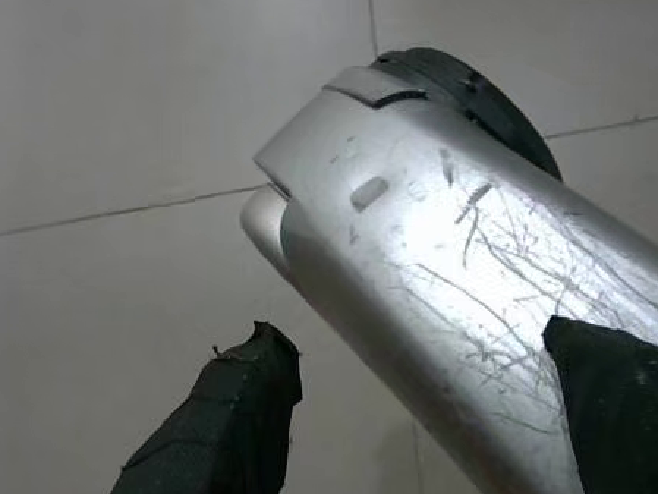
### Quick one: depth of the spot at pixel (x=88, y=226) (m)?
Approx. 0.519 metres

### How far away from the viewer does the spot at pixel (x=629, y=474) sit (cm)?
Approx. 7.2 centimetres

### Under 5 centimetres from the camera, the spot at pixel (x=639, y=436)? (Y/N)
N

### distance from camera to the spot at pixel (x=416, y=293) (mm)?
Approx. 127 millimetres

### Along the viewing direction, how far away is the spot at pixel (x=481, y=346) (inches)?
Approx. 4.5 inches

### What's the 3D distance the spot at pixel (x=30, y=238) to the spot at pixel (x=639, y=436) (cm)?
Approx. 54.7 centimetres

